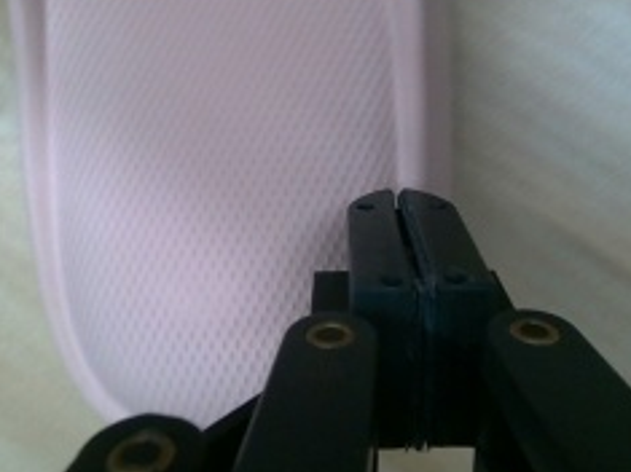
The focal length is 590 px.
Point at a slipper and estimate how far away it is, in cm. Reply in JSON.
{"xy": [229, 6], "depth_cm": 12.8}
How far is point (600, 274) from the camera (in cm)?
13.5
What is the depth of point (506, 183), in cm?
13.7
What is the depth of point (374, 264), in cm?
8.4
